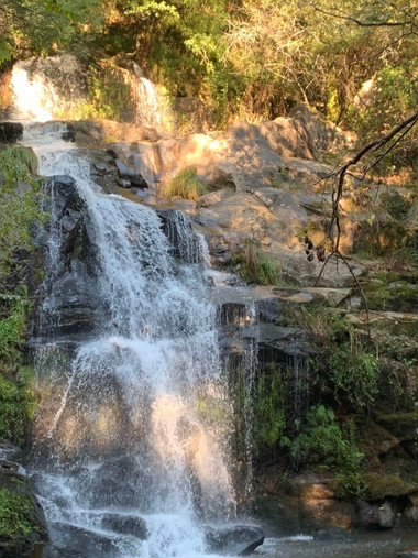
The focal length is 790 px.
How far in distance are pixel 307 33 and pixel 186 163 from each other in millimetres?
4935

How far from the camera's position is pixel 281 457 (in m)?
11.9

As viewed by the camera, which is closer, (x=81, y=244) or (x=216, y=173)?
(x=81, y=244)

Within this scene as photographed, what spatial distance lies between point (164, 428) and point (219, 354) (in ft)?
5.02

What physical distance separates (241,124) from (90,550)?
12.8 meters

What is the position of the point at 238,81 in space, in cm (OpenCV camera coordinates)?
(87, -584, 2336)

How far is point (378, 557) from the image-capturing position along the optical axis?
968 cm

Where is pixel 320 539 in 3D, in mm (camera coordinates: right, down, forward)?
(1534, 3576, 10908)

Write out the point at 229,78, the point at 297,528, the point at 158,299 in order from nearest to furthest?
the point at 297,528, the point at 158,299, the point at 229,78

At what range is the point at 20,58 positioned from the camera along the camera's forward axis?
69.6ft

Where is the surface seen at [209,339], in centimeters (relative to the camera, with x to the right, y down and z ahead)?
(1, 95, 1250)

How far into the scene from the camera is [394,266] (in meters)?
16.2

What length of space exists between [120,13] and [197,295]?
14757mm

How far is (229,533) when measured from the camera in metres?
9.98

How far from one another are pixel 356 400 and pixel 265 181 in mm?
7440

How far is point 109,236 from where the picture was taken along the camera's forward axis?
46.6 feet

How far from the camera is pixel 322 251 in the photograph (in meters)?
3.67

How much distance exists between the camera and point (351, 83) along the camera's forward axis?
74.9ft

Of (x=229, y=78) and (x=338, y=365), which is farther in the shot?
(x=229, y=78)

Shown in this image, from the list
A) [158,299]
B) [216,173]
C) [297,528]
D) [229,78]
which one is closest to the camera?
[297,528]

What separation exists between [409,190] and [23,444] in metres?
11.2

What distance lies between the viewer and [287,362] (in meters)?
12.2

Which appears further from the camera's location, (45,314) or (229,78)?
(229,78)
